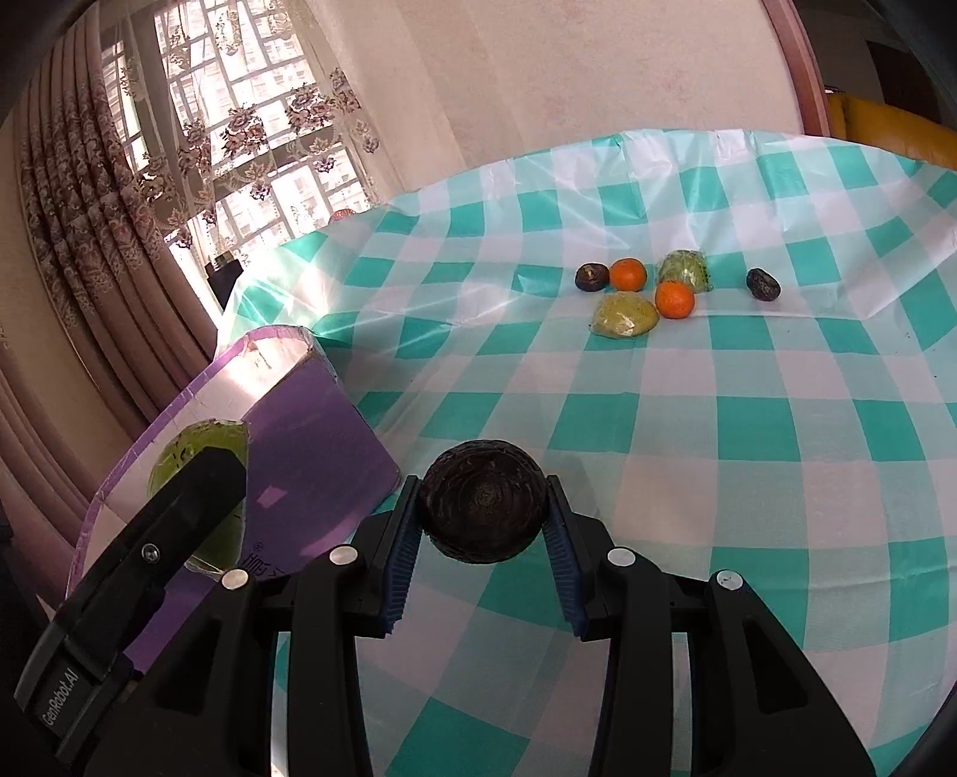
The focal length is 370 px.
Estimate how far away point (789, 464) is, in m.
0.158
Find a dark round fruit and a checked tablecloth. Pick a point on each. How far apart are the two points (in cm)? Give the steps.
Dark round fruit: pixel (482, 510), depth: about 10.3 cm
Checked tablecloth: pixel (748, 431), depth: about 18.8 cm
Offset in the image plane: about 16.9 cm
Depth offset = 18.8 - 10.3 = 8.5 cm
Distance = sqrt(offset in the image plane^2 + depth offset^2) = sqrt(16.9^2 + 8.5^2) = 18.9 cm
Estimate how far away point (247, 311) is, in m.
0.388
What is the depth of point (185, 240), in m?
0.716
